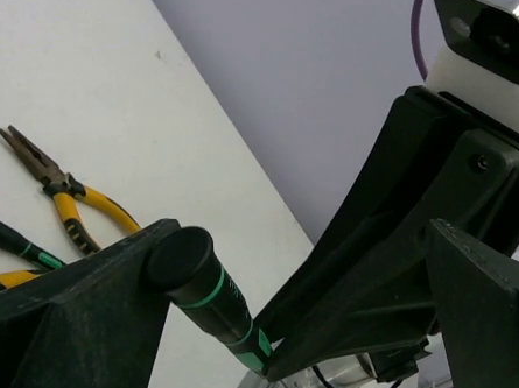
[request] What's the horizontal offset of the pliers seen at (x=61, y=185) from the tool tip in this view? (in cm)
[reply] Left: 23.3cm
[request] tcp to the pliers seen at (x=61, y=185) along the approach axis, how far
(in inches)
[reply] 7.0in
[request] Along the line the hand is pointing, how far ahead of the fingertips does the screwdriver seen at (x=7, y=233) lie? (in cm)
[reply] 10.6cm
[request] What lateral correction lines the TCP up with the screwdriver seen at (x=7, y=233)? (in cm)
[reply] Left: 23.6cm
